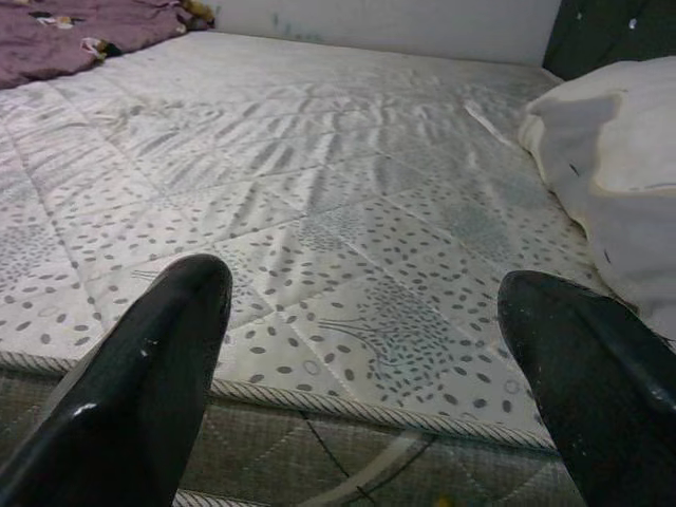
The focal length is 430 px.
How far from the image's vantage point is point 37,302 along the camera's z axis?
294 millimetres

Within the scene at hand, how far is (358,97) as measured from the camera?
85.5cm

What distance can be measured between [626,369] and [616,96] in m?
0.52

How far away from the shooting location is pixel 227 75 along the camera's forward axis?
2.965 ft

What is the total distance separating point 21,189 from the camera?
42.4cm

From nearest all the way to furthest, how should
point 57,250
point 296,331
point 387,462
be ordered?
point 387,462
point 296,331
point 57,250

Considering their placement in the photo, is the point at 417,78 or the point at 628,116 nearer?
the point at 628,116

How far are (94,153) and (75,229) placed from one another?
184mm

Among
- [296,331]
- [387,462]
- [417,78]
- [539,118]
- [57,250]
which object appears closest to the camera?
[387,462]

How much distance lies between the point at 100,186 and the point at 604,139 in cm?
52.1

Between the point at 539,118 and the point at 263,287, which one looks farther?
the point at 539,118

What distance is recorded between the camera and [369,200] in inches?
18.59

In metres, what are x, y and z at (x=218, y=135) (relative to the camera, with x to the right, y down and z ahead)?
(-0.170, -0.164, 0.595)

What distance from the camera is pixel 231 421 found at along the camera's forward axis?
0.808 ft

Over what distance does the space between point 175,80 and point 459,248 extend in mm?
692

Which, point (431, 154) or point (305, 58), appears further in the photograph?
point (305, 58)

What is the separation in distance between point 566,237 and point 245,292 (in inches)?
13.61

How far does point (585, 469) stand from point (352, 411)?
0.19 metres

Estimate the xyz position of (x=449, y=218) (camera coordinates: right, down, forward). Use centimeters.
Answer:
(11.7, -3.8, 46.1)

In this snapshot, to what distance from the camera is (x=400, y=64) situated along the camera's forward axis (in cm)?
120.9

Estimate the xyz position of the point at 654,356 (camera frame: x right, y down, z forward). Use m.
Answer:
(0.046, 0.015, 0.063)

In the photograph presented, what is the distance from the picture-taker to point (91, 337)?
0.893 feet

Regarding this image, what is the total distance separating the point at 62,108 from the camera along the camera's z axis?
0.65m
